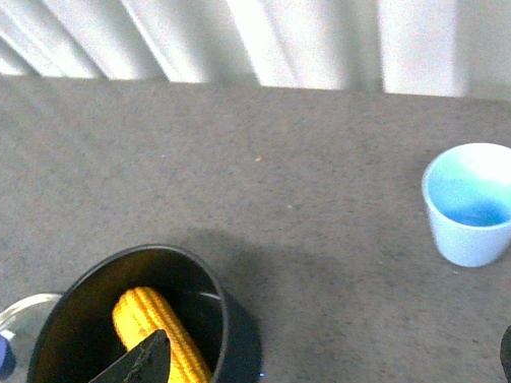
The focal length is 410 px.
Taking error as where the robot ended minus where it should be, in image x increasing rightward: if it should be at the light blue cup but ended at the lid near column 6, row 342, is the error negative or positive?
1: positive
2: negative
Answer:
2
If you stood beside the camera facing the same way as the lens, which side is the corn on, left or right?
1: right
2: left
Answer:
2
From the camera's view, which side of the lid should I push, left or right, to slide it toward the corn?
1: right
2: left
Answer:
2
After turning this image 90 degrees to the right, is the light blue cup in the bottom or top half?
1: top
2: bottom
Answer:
2
